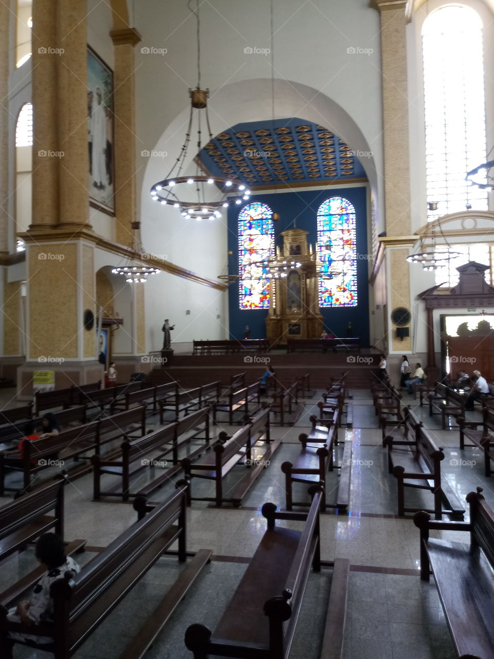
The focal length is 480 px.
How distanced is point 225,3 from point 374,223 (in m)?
10.3

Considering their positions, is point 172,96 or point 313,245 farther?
point 313,245

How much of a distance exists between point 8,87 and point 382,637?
22.1 metres

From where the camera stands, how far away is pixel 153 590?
3416 mm

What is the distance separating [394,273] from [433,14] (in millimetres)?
9314

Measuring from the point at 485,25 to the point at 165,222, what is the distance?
43.7 feet

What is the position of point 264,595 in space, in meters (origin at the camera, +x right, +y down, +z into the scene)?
(0.10, 1.56, 2.82)

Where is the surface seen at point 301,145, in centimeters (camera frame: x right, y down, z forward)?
(251, -850, 2223)

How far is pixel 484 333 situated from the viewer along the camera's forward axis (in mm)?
14414

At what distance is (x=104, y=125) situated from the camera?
16000 millimetres

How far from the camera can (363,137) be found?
16.1 metres

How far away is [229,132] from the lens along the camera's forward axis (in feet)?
68.1

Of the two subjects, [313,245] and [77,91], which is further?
[313,245]

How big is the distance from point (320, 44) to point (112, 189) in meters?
8.63

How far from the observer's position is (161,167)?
17844mm

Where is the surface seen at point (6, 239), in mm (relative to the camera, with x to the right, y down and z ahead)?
(-9249, -3452, 18453)

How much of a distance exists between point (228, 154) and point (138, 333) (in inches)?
431

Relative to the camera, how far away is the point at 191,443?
26.8 feet

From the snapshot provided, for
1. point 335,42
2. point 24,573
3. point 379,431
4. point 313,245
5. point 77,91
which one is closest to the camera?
point 24,573

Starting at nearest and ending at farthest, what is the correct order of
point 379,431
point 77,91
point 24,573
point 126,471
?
point 24,573 < point 126,471 < point 379,431 < point 77,91

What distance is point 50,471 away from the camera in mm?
6570

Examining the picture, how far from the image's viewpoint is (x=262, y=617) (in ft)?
8.57
